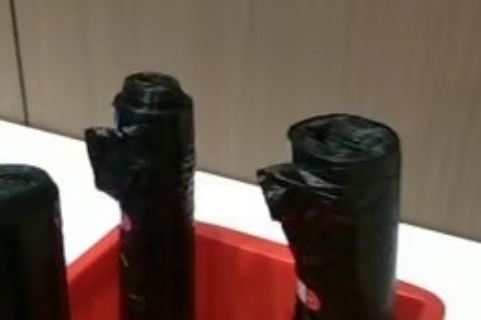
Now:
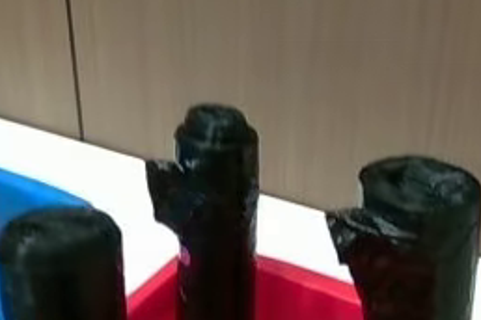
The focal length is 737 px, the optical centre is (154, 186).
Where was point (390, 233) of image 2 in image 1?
[317, 185]
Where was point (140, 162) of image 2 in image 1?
[82, 139]
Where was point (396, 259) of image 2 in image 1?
[323, 211]
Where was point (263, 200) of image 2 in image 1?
[204, 174]
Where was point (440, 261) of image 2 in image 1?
[364, 211]
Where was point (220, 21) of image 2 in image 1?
[160, 3]
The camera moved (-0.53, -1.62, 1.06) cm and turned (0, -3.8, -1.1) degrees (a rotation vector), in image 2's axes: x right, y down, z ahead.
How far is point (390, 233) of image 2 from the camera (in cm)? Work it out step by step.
In image 1: (317, 185)
Lens distortion: small
With the camera's turn undone = (317, 185) rotated by (0, 3.8, 1.1) degrees = (369, 189)
Parallax in y = 189 - 233 = -44 px
Pixels from centre = 189 - 186 = 3 px
Depth = (focal length * move down - pixels from centre * move ahead) / parallax = (737 * (-1.62) - 3 * 1.06) / (-44) = (-1193.94 - 3.18) / (-44) = -1197.12 / (-44) = 27.2 cm
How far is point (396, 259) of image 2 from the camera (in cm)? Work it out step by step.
In image 1: (323, 211)
Lens distortion: small
With the camera's turn undone = (323, 211) rotated by (0, 3.8, 1.1) degrees = (375, 215)
Parallax in y = 215 - 259 = -44 px
Pixels from centre = 215 - 186 = 29 px
Depth = (focal length * move down - pixels from centre * move ahead) / parallax = (737 * (-1.62) - 29 * 1.06) / (-44) = (-1193.94 - 30.74) / (-44) = -1224.68 / (-44) = 27.8 cm
